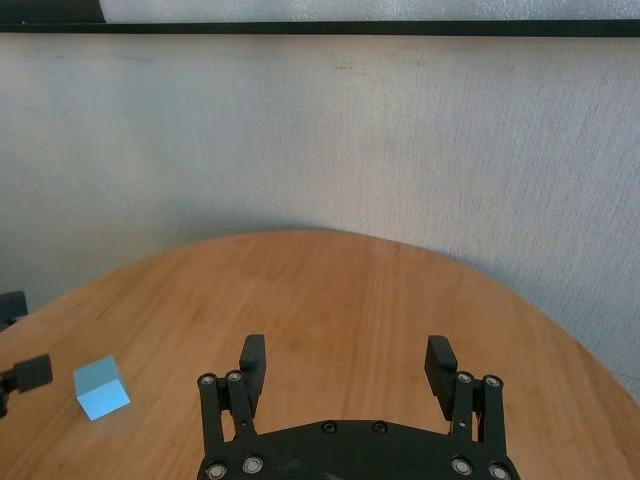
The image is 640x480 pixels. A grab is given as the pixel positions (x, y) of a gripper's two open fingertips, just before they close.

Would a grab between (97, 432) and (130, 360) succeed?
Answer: Yes

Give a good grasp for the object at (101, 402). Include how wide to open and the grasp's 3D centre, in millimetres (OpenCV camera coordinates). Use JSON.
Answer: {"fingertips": [[70, 409], [139, 378]], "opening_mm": 53, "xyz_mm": [-175, 124, 321]}

